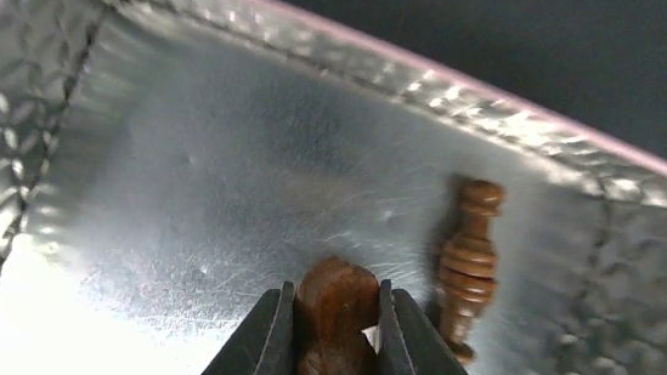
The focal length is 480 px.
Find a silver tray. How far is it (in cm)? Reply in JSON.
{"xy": [169, 137], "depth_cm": 14.5}
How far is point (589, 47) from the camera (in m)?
0.157
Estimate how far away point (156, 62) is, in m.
0.145
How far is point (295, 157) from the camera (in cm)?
14.8
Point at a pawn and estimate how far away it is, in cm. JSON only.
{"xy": [469, 259], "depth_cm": 13.6}
